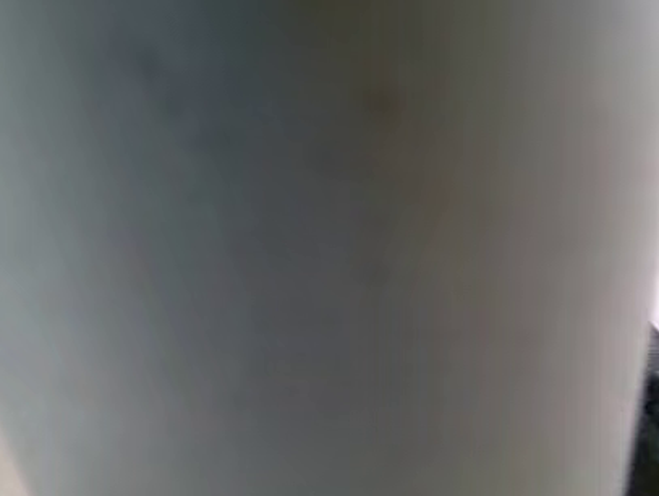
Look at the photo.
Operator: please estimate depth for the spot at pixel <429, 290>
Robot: Approximately 4.5 cm.
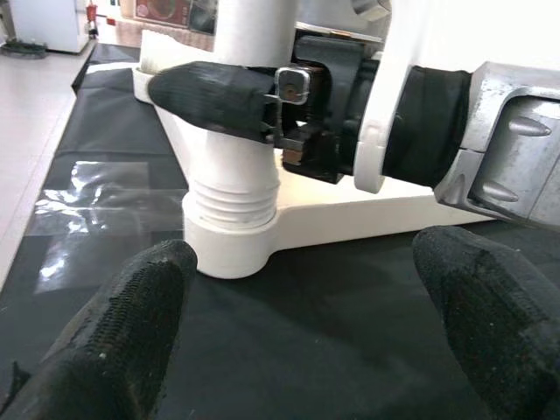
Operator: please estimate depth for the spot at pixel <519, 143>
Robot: Approximately 10.5 cm.
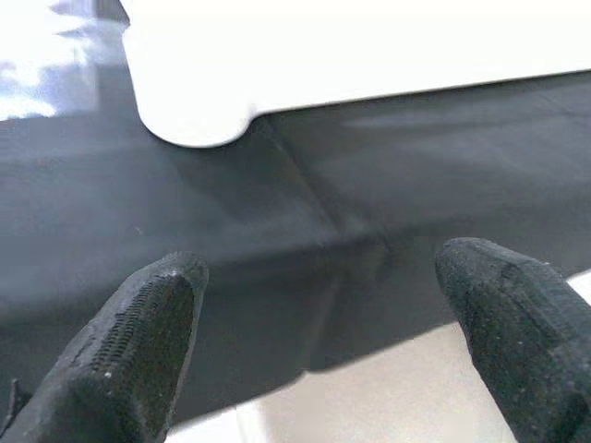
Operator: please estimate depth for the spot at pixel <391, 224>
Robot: Approximately 20.3 cm.
